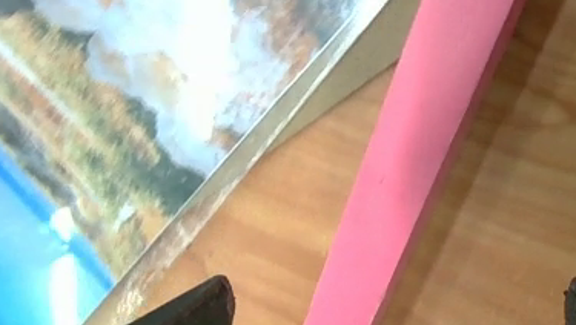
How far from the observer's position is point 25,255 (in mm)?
314

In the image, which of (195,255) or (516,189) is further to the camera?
(195,255)

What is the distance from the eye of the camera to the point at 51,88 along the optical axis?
0.856ft

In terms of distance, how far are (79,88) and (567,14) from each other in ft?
0.562

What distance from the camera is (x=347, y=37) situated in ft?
0.627

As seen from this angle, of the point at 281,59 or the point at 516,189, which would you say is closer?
the point at 516,189

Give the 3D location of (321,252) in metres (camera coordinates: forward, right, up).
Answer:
(0.229, 0.012, -0.031)

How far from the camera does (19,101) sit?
274 millimetres

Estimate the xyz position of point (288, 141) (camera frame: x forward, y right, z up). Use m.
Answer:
(0.218, 0.001, 0.006)

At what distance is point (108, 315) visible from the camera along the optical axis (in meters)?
0.304

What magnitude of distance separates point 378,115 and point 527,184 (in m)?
0.048

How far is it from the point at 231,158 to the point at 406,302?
76 millimetres

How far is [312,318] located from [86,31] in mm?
123

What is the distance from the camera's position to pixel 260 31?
0.205 metres

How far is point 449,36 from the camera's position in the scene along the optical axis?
165mm

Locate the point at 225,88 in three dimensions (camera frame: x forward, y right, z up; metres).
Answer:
(0.220, -0.019, 0.023)

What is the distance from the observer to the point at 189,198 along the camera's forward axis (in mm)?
248

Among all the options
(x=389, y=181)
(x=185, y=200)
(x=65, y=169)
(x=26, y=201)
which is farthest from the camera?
(x=26, y=201)

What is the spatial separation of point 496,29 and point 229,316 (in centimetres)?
9.3

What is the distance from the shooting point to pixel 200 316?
0.429ft

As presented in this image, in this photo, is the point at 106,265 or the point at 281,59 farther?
the point at 106,265

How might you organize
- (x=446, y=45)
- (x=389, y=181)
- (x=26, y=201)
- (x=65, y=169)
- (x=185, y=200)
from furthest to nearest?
(x=26, y=201), (x=65, y=169), (x=185, y=200), (x=389, y=181), (x=446, y=45)

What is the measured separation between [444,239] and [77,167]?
14.7 centimetres
